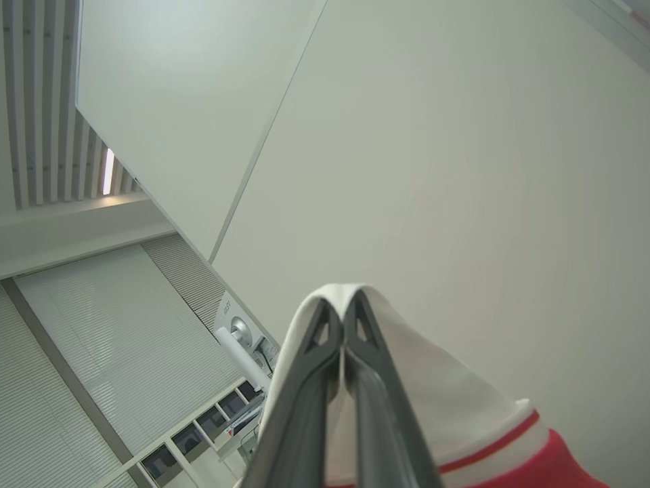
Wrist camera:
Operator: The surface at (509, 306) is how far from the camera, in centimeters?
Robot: 55.6
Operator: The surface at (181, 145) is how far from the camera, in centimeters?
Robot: 91.1
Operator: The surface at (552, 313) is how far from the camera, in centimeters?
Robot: 52.0
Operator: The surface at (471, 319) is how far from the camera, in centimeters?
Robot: 59.9
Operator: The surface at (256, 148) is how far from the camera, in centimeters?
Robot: 77.1
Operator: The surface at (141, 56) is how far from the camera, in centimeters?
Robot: 91.1
